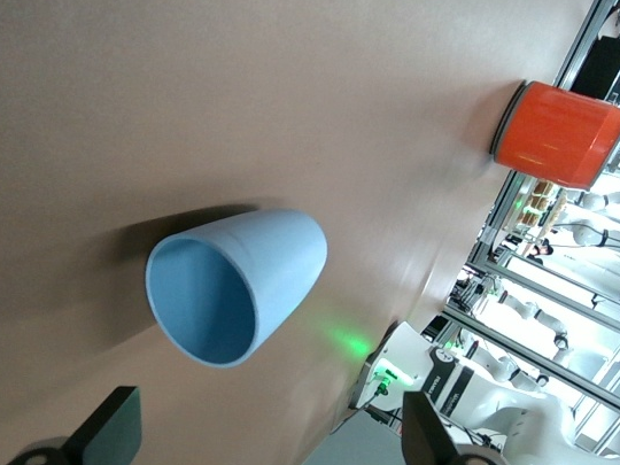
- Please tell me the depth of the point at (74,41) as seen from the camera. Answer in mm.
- about 163 mm
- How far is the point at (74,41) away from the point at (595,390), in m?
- about 1.813 m
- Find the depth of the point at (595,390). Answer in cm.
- about 150.5 cm
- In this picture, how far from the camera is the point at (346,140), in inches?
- about 15.2 in
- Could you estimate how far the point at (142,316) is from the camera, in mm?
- about 262 mm
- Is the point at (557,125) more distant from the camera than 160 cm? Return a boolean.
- false
